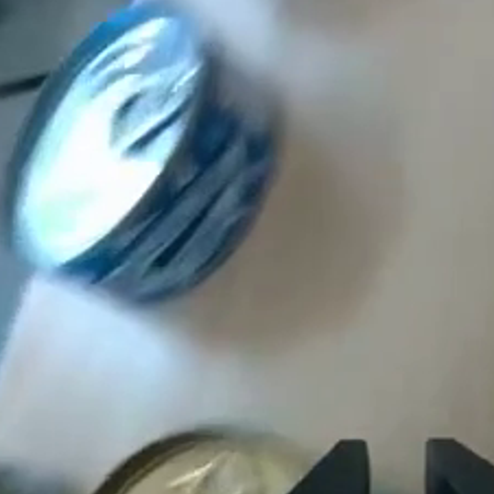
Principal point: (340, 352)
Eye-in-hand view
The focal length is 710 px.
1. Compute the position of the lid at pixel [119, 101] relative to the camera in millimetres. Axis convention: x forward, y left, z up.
196, 61, 69
